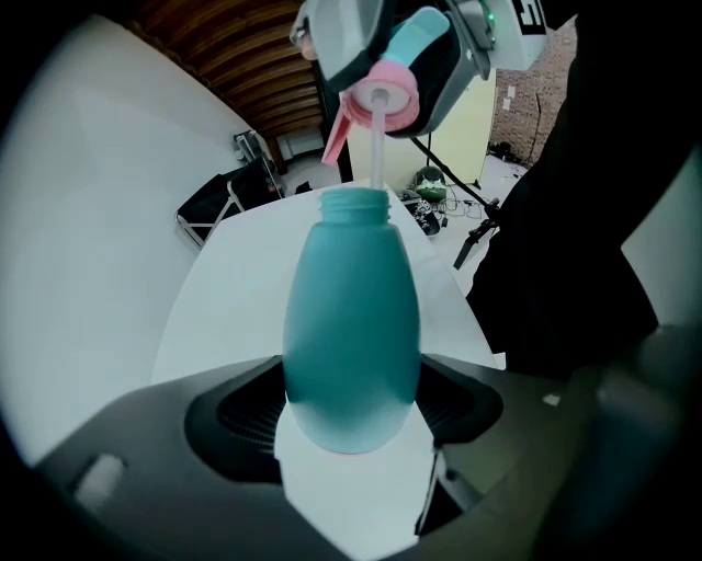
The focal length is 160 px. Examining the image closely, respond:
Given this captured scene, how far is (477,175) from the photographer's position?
5.629 feet

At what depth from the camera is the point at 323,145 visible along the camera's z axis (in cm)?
361.8

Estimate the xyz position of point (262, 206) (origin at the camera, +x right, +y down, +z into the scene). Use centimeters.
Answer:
(-30.4, -24.4, 51.2)

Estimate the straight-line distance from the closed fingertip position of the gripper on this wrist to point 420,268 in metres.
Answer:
0.193

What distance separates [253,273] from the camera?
1.033ft

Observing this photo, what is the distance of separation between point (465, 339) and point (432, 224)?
56.92 inches

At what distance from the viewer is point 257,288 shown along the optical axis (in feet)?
0.948

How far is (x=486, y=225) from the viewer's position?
25.9 centimetres

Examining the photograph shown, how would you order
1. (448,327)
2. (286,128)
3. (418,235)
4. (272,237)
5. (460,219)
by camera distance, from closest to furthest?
(448,327), (418,235), (272,237), (460,219), (286,128)

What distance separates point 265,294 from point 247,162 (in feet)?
7.761

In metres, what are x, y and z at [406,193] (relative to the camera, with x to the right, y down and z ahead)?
(0.597, -0.887, 1.608)

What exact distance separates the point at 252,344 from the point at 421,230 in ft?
1.190

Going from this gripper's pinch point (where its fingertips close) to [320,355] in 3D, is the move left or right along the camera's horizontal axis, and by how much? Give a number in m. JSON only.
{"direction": "left", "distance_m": 0.019}

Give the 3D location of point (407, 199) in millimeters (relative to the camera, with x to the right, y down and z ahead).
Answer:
(564, -756, 1500)

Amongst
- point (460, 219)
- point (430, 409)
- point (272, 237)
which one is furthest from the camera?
point (460, 219)

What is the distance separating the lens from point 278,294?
273mm

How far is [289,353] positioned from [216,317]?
0.308 metres

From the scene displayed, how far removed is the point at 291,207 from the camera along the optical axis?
0.455 meters

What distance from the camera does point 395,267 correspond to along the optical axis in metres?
0.057

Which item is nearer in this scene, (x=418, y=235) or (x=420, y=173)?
(x=418, y=235)

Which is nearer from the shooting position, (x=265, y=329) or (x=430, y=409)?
(x=430, y=409)

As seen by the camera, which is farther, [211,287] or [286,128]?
[286,128]

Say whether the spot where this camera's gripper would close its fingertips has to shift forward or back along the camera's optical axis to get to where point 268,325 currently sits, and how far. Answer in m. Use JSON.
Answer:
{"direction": "forward", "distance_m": 0.128}

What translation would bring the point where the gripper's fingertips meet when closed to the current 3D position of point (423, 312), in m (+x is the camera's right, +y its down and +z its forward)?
(0.093, -0.003, 0.104)

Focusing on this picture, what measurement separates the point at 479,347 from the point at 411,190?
190.8 centimetres

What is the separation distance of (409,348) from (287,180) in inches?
136.39

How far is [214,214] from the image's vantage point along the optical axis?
853mm
